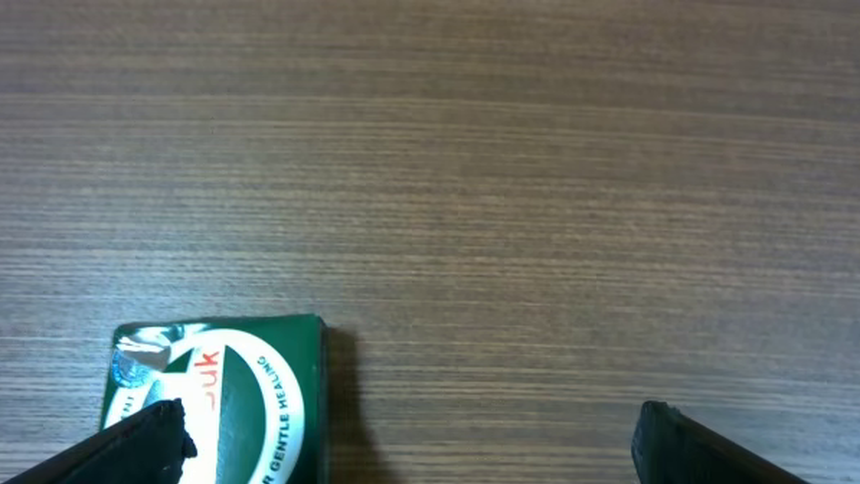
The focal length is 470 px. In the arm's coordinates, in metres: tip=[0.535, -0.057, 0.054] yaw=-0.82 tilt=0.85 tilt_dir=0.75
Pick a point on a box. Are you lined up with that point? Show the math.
Box: at (241, 366)
Spot straight below the gripper: (409, 436)
Error right in the picture ≈ -0.049 m
Error up in the picture ≈ 0.018 m
Picture right, in the arm's axes = (cos(yaw), sin(yaw)) = (cos(-0.82), sin(-0.82)) = (0.682, -0.731)
Picture up, in the arm's axes = (-sin(yaw), cos(yaw)) = (0.731, 0.682)
Move = error right × picture right + error up × picture up = -0.049 × (0.682, -0.731) + 0.018 × (0.731, 0.682) = (-0.020, 0.048) m
New position = tip + move = (0.535, -0.057) + (-0.020, 0.048) = (0.515, -0.009) m
Length of the move = √((-0.020)² + 0.048²) = 0.052 m
Lined up (within 0.02 m)? 0.052 ≥ 0.02, so no
